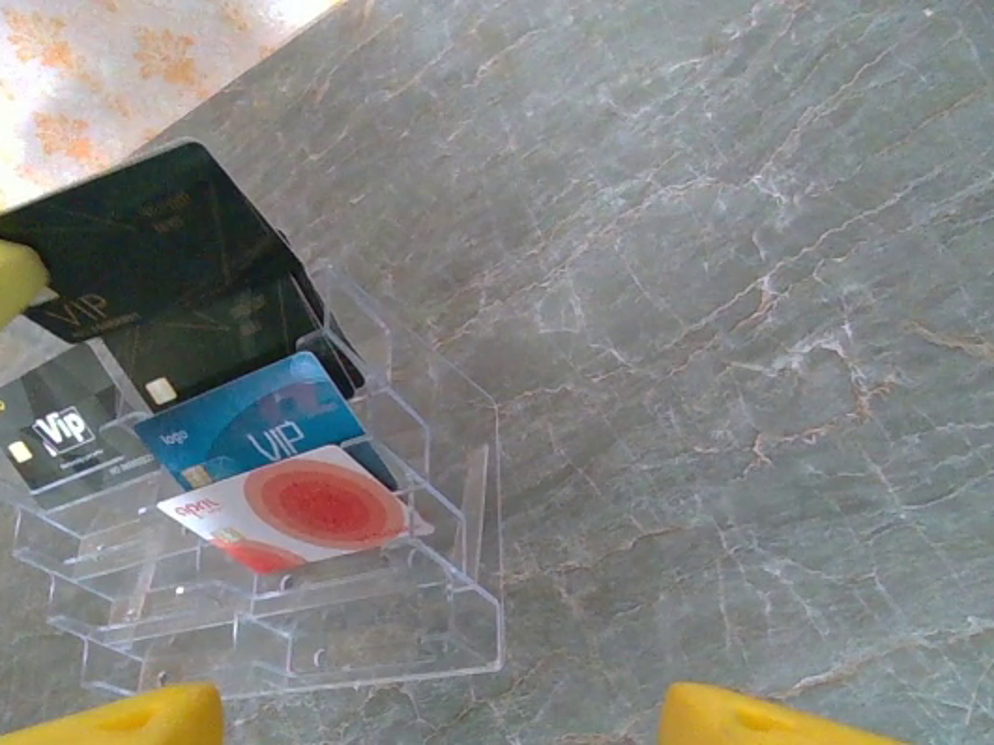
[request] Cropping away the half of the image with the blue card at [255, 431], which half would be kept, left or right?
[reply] right
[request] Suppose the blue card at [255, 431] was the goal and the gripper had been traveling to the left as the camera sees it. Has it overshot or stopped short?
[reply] stopped short
